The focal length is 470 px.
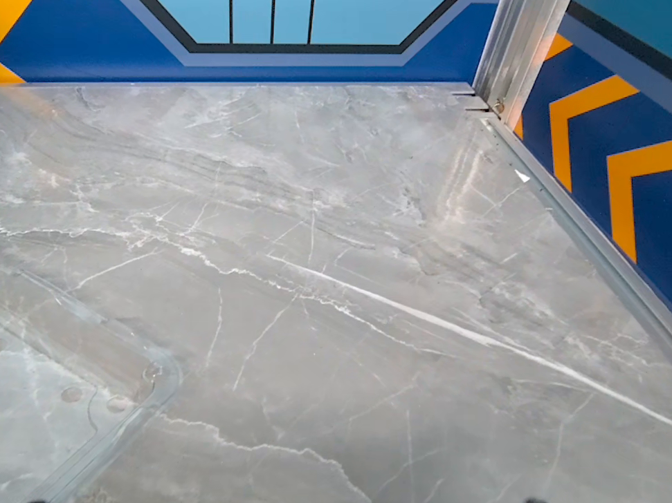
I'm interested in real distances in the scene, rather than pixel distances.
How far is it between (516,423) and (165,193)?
0.745ft

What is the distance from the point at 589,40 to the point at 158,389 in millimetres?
416

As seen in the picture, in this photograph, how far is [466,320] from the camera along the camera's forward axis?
0.25 metres

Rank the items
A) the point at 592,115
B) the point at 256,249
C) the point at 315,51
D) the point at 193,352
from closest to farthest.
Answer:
the point at 193,352, the point at 256,249, the point at 592,115, the point at 315,51

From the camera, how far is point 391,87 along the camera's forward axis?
1.418 feet

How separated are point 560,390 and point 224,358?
0.520ft

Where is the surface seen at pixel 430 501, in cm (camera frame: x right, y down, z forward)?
(3.5, 9.0, 18.3)

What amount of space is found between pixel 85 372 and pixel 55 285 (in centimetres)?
5.5

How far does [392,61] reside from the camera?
18.64 inches

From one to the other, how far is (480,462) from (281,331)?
0.10 meters

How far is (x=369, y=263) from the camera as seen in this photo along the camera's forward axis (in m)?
0.27

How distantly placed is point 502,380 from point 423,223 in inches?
4.20

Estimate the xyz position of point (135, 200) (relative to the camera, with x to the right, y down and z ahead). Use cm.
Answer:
(-12.5, -2.9, 27.6)

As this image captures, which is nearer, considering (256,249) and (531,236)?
(256,249)

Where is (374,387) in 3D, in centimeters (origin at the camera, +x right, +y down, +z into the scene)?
(1.6, 5.8, 21.4)

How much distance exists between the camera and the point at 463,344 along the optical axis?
0.787ft

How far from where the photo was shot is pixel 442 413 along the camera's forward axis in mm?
211

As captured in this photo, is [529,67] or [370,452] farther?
[529,67]

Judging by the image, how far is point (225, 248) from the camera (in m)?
0.26

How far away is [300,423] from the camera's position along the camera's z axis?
0.641ft

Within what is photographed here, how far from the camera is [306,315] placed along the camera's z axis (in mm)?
236

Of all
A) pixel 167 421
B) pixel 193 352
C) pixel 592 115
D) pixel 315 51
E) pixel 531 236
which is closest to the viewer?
pixel 167 421

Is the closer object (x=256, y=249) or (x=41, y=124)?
(x=256, y=249)
